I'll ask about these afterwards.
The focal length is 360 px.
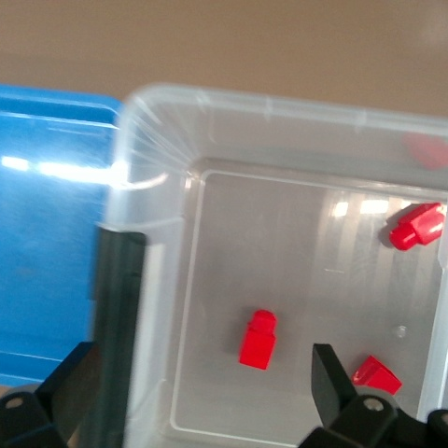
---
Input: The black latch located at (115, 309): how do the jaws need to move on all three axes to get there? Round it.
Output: left by 3 in, then up by 0 in, then forward by 3 in
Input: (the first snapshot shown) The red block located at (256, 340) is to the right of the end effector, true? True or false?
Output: true
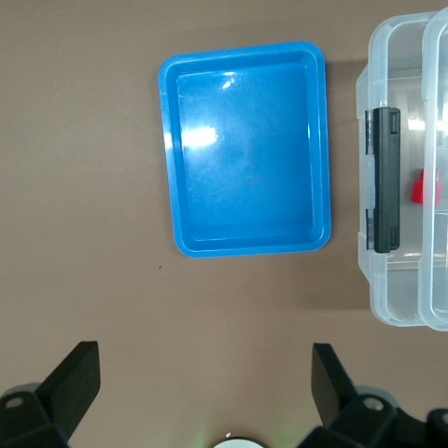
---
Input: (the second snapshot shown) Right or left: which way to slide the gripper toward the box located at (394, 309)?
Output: right
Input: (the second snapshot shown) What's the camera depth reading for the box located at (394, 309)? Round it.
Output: 19 in
